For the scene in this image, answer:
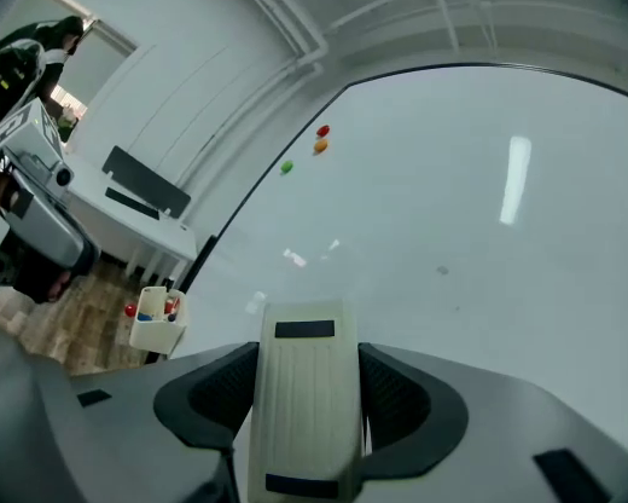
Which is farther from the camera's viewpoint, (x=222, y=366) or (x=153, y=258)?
(x=153, y=258)

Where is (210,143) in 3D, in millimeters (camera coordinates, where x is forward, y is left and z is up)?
(1367, 917, 968)

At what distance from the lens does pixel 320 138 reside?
1.089 ft

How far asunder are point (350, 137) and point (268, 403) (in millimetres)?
341

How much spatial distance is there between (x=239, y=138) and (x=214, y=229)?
0.919 meters

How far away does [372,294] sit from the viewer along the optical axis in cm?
14.0

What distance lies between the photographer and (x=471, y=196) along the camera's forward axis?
0.398 feet

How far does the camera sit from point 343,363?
8.9 cm

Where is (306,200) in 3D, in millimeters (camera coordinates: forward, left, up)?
(257, 11, 74)

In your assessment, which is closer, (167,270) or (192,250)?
(192,250)

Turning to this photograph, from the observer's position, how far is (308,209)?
24.3cm

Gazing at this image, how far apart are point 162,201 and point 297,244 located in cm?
170.5

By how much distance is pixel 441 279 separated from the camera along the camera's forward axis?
0.373 feet

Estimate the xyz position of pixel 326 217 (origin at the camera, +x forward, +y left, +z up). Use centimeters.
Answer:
(21.5, -1.5, 4.1)

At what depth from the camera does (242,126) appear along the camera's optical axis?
145.9 centimetres

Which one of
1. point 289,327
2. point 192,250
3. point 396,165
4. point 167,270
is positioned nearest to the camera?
point 289,327

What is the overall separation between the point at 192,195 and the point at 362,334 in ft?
6.102

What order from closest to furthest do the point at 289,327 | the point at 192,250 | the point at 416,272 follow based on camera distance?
the point at 289,327 → the point at 416,272 → the point at 192,250

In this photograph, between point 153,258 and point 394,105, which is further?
point 153,258

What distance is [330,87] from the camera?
172.6cm

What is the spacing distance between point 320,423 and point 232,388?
0.048 m

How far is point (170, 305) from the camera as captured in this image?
361 mm

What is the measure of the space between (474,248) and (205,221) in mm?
1964
